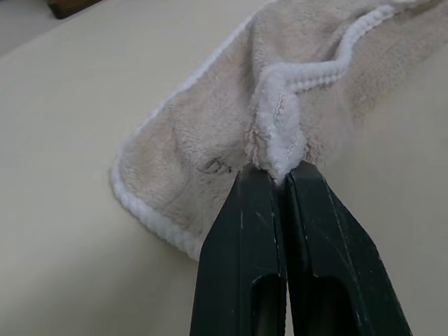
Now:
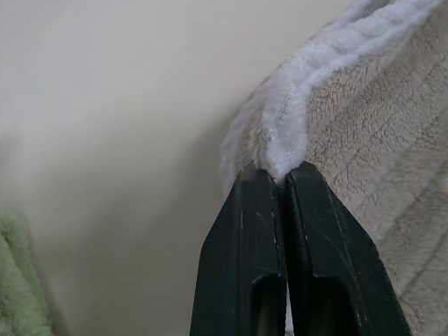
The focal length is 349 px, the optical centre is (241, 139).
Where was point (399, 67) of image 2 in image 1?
hidden
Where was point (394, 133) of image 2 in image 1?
hidden
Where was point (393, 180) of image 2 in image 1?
hidden
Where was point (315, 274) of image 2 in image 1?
on the gripper
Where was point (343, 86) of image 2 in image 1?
hidden
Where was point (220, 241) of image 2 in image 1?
on the gripper
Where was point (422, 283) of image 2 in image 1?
out of view
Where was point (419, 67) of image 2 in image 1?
hidden
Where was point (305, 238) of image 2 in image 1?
on the gripper
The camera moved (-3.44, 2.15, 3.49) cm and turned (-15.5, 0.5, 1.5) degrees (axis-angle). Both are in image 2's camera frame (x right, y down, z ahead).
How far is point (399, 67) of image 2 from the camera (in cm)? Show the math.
Match in image 1: hidden, so can't triangulate
Estimated depth ≈ 12.5 cm
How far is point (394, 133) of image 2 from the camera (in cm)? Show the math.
Match in image 1: hidden, so can't triangulate
Estimated depth ≈ 11.9 cm
